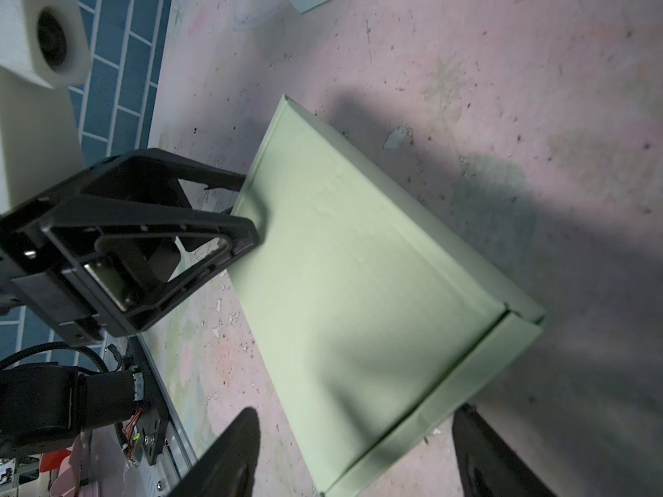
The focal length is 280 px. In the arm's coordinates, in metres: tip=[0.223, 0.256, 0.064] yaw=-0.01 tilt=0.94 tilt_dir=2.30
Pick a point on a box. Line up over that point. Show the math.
Box: at (356, 258)
Where the gripper would land: (363, 414)
Offset right in the picture ≈ -0.002 m
Offset up in the picture ≈ 0.052 m
Picture right, in the arm's axes = (cos(yaw), sin(yaw)) = (cos(-0.01), sin(-0.01)) = (1.000, -0.010)
Picture up, in the arm's axes = (-sin(yaw), cos(yaw)) = (0.010, 1.000)
Move = offset right × picture right + offset up × picture up = -0.002 × (1.000, -0.010) + 0.052 × (0.010, 1.000) = (-0.001, 0.052) m
New position = tip + move = (0.223, 0.256) + (-0.001, 0.052) = (0.222, 0.308) m
Length of the move = √((-0.001)² + 0.052²) = 0.052 m
Already lined up (within 0.02 m)? 0.052 ≥ 0.02, so no
